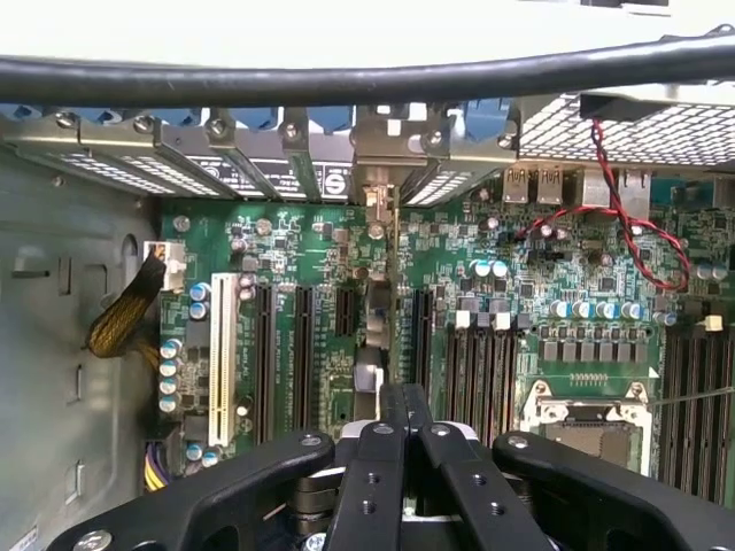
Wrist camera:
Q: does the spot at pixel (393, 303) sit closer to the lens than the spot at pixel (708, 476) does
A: yes
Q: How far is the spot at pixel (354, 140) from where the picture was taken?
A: 12.7 centimetres
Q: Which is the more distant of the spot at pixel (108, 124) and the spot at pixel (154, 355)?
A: the spot at pixel (154, 355)
